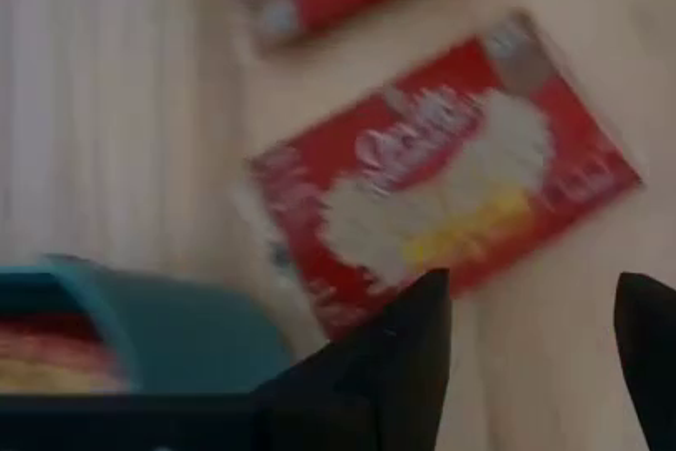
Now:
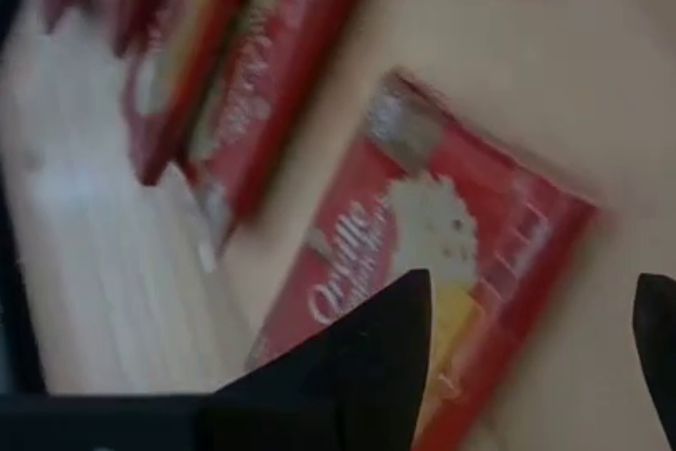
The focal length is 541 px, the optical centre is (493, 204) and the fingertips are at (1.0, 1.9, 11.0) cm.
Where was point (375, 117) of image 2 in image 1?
[496, 37]
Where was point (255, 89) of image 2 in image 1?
out of view
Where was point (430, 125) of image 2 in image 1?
[543, 69]
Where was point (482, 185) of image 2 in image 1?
[569, 131]
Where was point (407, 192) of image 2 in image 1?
[502, 103]
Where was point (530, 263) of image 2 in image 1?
[584, 196]
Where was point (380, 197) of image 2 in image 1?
[475, 96]
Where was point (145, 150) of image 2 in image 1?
out of view
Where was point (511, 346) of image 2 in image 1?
[535, 245]
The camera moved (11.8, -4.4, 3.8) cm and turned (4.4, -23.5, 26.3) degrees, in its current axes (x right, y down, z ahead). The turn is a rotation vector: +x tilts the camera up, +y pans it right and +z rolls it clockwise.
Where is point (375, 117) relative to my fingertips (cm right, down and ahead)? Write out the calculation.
Same point in image 1: (496, 37)
Lens distortion: small
With the camera's turn undone = (496, 37) rotated by (-4.4, 23.5, -26.3) degrees = (649, 37)
Disparity in x = 649 - 375 = 274 px
Pixels from centre = 649 - 493 = 156 px
Depth = (focal length * move right - pixels from centre * move ahead) / disparity = (541 * 11.8 - 156 * 3.8) / 274 = (6383.8 - 592.8) / 274 = 5791 / 274 = 21.1 cm
Right of the camera = (x - centre x) * depth / focal length = (375 - 493) * 21.1 / 541 = -4.6 cm
Down from the camera = (y - centre y) * depth / focal length = (117 - 204) * 21.1 / 541 = -3.4 cm
From the fingertips = (right, down, depth) - fingertips = (-4.6, -3.4, 21.1) - (1.0, 1.9, 11.0) = (-5.6, -5.3, 10.1) cm
Between the fingers? no
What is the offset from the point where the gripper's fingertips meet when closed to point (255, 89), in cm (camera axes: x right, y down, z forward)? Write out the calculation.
Same point in image 1: out of view, so can't triangulate
Estimated depth: about 24.8 cm
Right of the camera = (x - centre x) * depth / focal length = (255 - 493) * 24.8 / 541 = -10.9 cm
Down from the camera = (y - centre y) * depth / focal length = (89 - 204) * 24.8 / 541 = -5.3 cm
From the fingertips = (right, down, depth) - fingertips = (-10.9, -5.3, 24.8) - (1.0, 1.9, 11.0) = (-11.9, -7.2, 13.8) cm
Between the fingers? no
